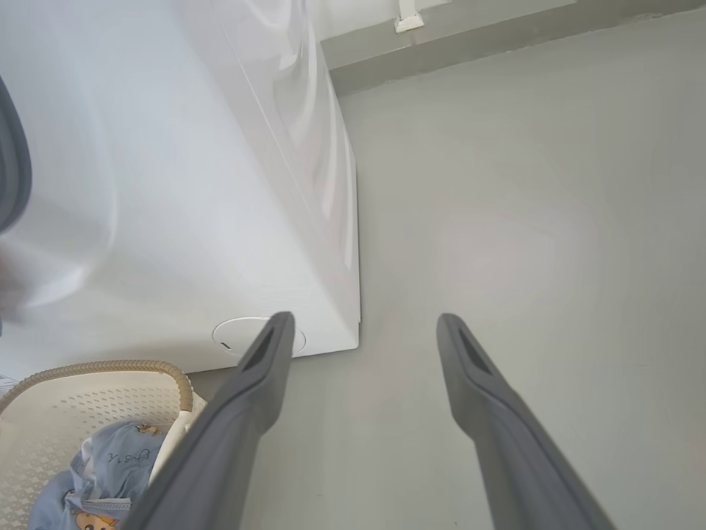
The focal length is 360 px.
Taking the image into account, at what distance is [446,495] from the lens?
0.330 meters

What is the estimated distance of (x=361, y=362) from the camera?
17.25 inches

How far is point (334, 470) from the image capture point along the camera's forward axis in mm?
374

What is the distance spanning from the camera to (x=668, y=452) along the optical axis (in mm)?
294

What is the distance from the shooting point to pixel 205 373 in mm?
494

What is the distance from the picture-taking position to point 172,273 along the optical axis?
0.321 meters

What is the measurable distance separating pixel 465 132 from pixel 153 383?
0.625 m

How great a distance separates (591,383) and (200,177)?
0.397 m

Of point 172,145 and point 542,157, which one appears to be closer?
point 172,145

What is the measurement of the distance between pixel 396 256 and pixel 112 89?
396mm

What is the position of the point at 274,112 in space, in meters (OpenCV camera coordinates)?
(-0.061, -0.121, 0.284)

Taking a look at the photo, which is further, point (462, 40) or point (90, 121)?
point (462, 40)

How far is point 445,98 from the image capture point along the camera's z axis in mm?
742

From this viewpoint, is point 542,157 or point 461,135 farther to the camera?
point 461,135

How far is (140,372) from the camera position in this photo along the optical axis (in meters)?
0.369

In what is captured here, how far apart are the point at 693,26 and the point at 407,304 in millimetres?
816

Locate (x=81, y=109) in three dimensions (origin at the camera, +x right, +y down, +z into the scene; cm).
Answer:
(-17.2, -9.9, 22.2)

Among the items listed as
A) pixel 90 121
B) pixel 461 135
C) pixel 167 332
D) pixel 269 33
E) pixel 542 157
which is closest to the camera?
pixel 90 121

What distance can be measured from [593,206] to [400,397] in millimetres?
366

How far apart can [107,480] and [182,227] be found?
303mm

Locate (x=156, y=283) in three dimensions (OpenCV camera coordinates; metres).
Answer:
(-0.180, 0.017, 0.330)

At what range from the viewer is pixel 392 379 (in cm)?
41.3

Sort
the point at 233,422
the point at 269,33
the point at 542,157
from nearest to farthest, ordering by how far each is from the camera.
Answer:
the point at 233,422, the point at 269,33, the point at 542,157
